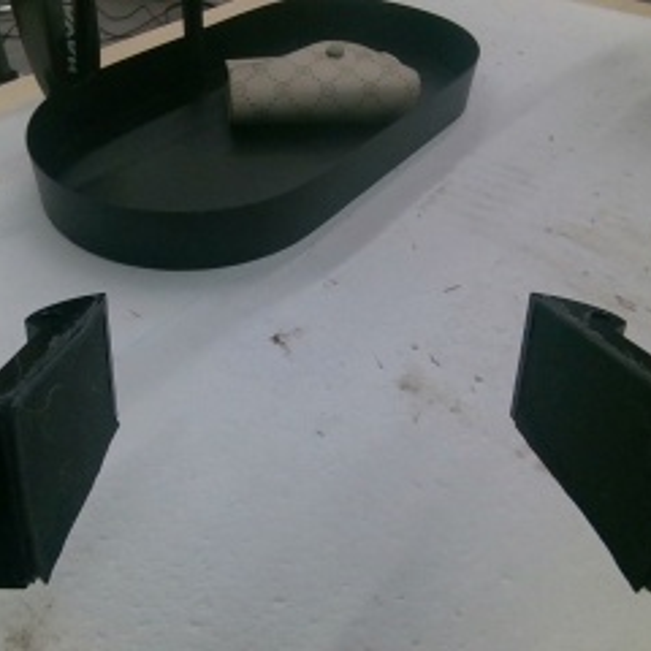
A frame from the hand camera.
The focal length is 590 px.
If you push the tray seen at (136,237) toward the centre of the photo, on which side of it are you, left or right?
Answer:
left
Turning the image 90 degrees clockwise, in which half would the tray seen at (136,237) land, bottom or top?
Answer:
top
